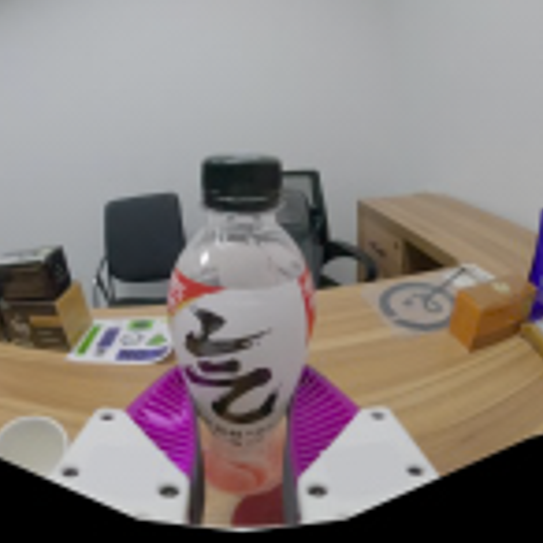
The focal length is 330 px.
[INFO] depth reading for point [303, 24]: 1.32 m
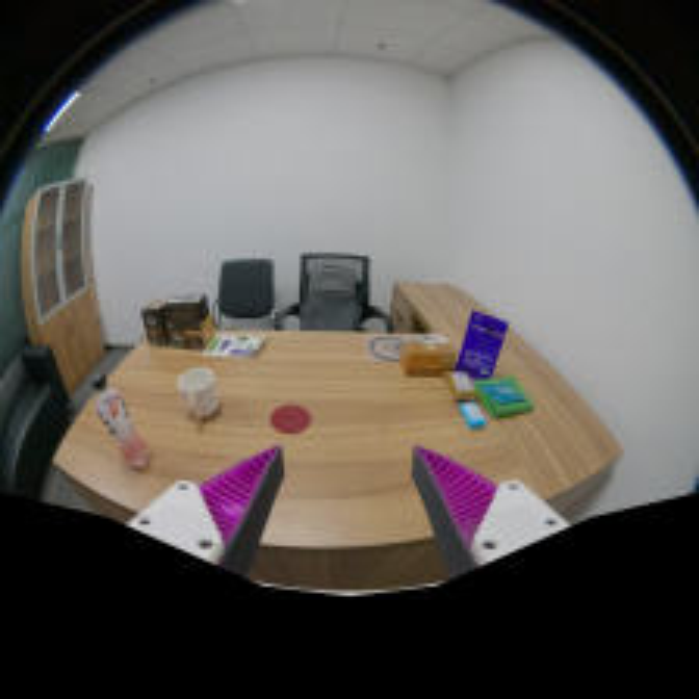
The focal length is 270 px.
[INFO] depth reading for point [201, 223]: 1.64 m
